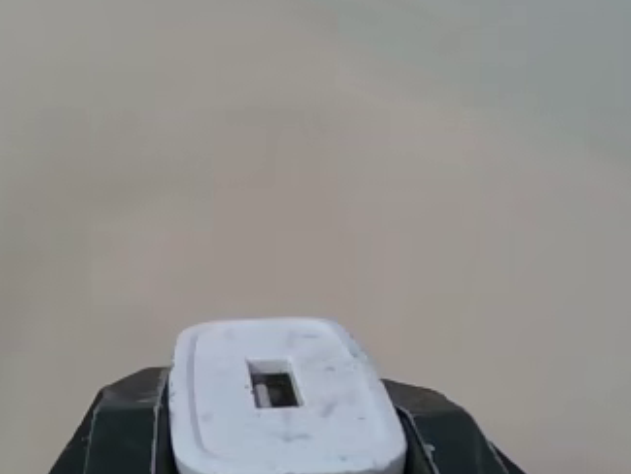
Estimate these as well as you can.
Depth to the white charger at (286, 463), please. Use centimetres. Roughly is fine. 7 cm
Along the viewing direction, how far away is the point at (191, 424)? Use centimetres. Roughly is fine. 7 cm
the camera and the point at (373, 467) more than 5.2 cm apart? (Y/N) Y
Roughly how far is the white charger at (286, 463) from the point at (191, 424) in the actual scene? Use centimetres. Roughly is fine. 1 cm
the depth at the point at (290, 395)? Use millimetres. 81 mm
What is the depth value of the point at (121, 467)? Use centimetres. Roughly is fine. 7 cm
